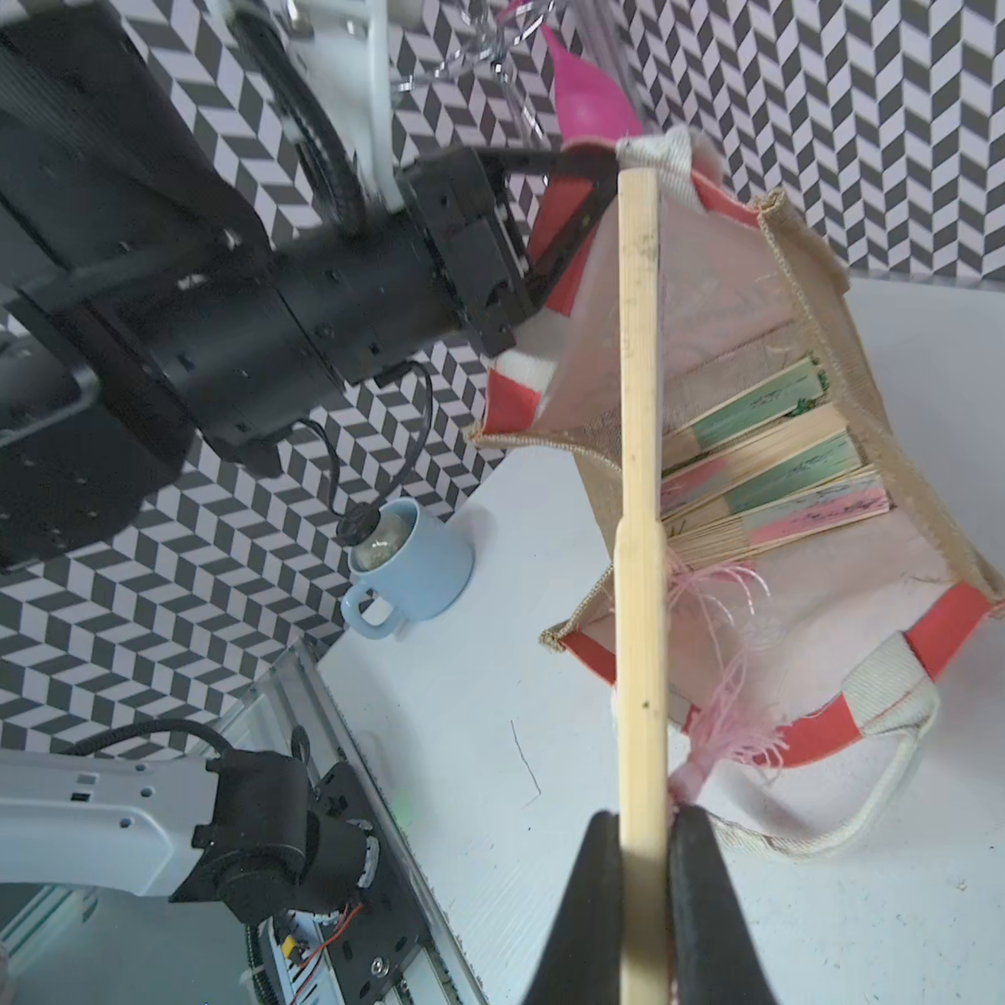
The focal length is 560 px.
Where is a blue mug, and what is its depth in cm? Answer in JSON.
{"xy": [409, 565], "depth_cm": 56.8}
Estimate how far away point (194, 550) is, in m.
0.60
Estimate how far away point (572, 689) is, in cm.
48.1
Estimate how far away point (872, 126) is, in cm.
49.7
